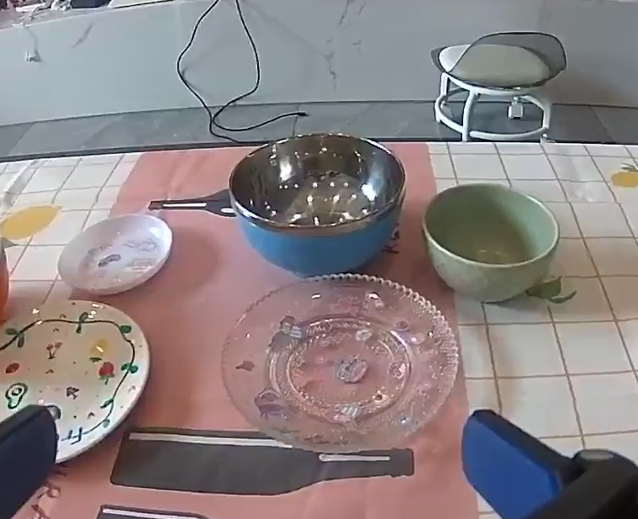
**Question:** Let me check the distance from pixel (627, 415) to pixel (560, 115). Report lengths in inches.
**Answer:** 51.0

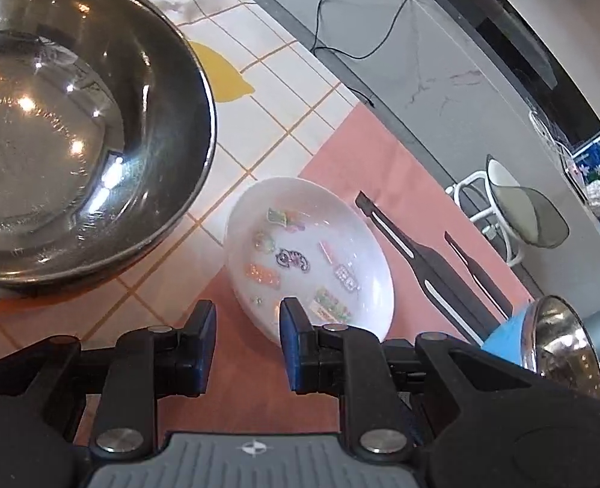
**Question:** Let me check the distance from pixel (329, 240) to pixel (48, 221). Report lengths in inches.
**Answer:** 6.0

